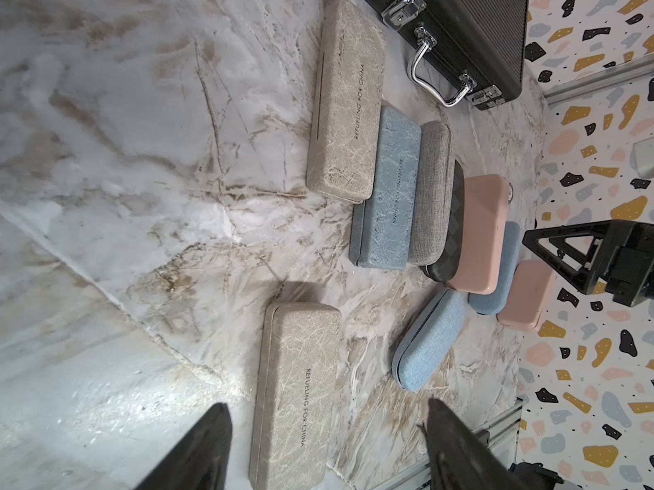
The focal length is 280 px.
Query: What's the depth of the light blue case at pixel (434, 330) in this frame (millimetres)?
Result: 365 millimetres
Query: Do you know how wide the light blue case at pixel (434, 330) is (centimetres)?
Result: 6.2 centimetres
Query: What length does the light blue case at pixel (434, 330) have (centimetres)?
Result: 15.0 centimetres
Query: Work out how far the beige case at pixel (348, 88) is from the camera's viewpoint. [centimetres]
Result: 25.7 centimetres
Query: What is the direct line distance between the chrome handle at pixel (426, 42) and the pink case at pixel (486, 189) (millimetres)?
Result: 199 millimetres
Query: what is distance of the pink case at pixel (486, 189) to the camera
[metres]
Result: 0.399 metres
